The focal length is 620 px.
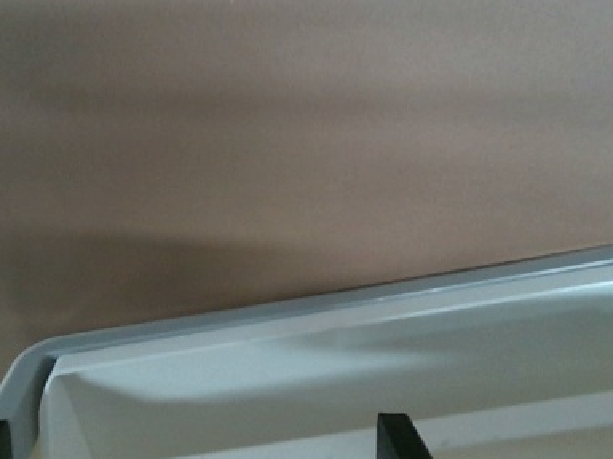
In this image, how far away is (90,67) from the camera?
0.211m

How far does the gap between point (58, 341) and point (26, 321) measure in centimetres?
1.6

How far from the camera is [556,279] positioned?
0.249m

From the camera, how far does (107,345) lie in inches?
9.87

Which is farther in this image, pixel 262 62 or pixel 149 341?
pixel 149 341

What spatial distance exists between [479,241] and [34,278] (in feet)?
0.600

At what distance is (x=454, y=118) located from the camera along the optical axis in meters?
0.235

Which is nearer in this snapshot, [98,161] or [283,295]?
[98,161]

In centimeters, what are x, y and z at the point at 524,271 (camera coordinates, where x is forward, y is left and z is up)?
(25.8, -8.6, -1.6)

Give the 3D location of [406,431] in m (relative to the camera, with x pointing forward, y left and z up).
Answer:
(0.143, -0.022, -0.045)

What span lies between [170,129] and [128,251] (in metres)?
0.055

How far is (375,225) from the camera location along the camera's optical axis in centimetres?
25.2

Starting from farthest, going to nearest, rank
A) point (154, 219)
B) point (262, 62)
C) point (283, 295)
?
1. point (283, 295)
2. point (154, 219)
3. point (262, 62)

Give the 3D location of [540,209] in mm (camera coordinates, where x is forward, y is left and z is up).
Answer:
(256, -92, 8)

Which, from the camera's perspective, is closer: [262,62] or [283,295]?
[262,62]

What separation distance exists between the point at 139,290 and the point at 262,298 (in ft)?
0.169

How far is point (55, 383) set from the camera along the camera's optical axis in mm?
238

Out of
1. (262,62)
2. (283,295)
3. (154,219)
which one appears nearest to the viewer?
(262,62)

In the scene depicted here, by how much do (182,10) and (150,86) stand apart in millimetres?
30

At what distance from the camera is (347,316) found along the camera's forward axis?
24.7cm

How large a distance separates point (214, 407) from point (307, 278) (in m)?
0.064

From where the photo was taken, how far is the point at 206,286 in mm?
256

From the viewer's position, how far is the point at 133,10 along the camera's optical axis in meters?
0.205
